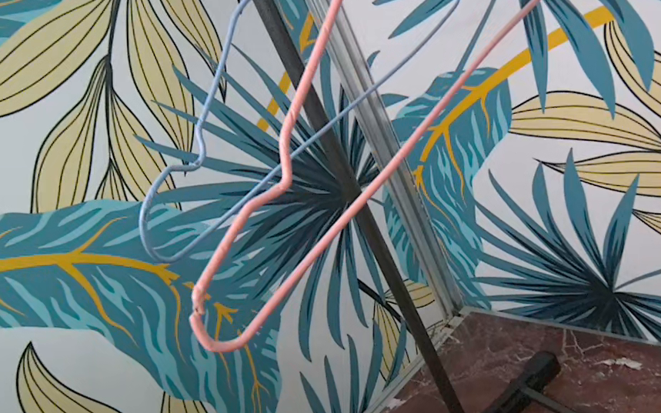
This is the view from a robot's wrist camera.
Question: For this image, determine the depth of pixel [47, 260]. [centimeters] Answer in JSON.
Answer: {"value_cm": 61.1}

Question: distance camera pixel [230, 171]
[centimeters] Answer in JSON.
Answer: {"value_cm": 72.0}

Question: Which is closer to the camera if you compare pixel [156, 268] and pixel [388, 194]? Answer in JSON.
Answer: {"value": "pixel [156, 268]"}

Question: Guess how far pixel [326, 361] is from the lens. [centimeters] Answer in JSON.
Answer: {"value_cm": 79.3}

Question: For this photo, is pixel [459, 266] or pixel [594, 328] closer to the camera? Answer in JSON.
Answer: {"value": "pixel [594, 328]"}

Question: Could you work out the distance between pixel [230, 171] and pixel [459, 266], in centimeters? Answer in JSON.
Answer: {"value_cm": 40.1}

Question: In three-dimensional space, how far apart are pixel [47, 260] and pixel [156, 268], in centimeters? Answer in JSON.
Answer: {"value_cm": 11.2}

